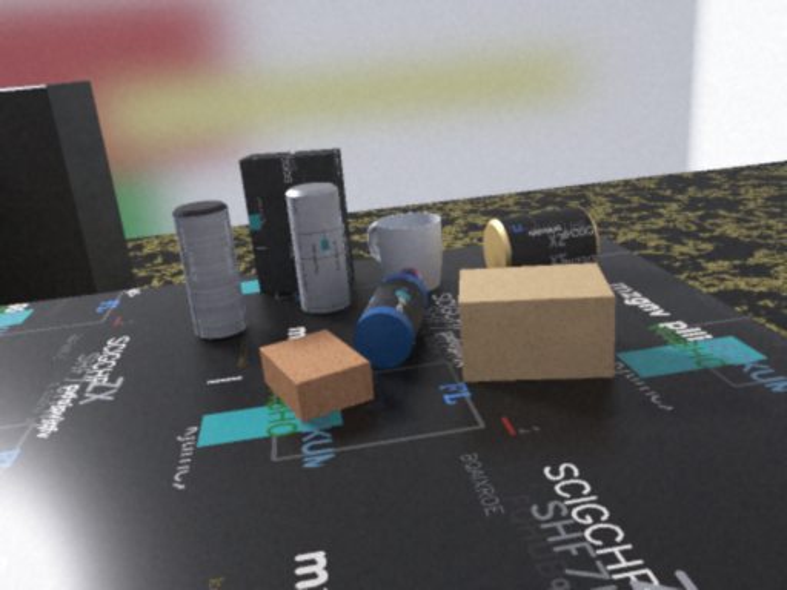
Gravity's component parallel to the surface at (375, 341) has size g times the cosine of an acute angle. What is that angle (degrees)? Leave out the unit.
0
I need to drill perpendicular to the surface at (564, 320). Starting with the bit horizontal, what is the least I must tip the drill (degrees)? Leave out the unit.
0
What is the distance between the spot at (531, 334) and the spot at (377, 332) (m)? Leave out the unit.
0.131
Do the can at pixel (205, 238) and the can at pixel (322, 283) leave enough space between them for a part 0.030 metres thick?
Yes
